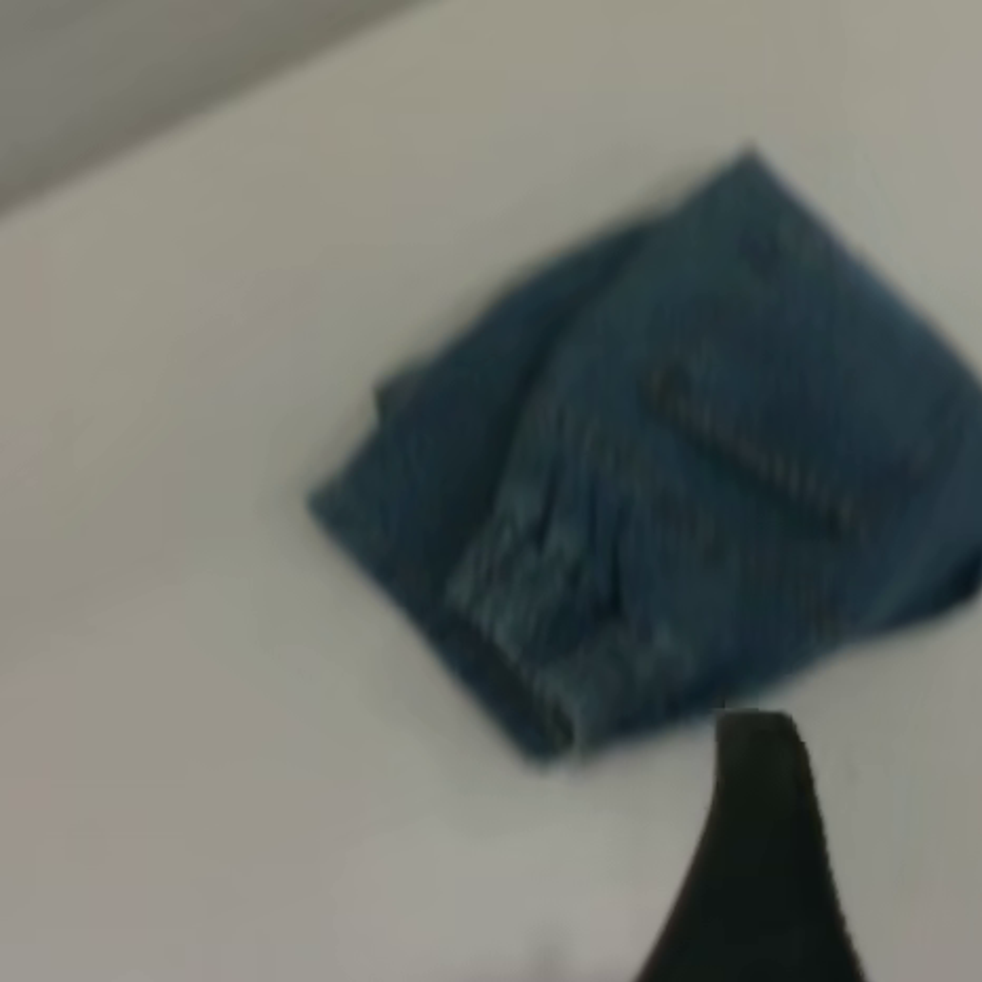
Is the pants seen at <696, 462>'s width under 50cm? yes
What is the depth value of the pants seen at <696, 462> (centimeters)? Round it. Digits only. 55
